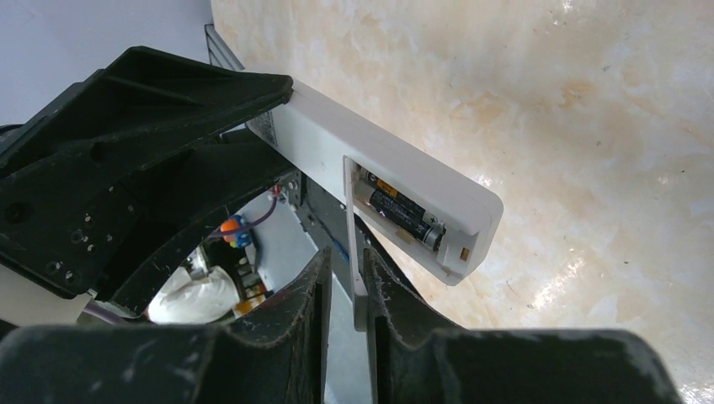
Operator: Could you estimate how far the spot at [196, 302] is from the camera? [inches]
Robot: Its depth is about 104.6in.
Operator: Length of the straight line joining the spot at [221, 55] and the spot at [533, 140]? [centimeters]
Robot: Straight line: 59.8cm.
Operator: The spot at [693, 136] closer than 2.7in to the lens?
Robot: no
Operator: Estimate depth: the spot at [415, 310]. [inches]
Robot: Estimated at 3.4in.
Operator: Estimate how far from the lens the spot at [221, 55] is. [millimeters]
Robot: It's 627mm away.
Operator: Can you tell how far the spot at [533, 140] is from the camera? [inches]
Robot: About 7.0in.
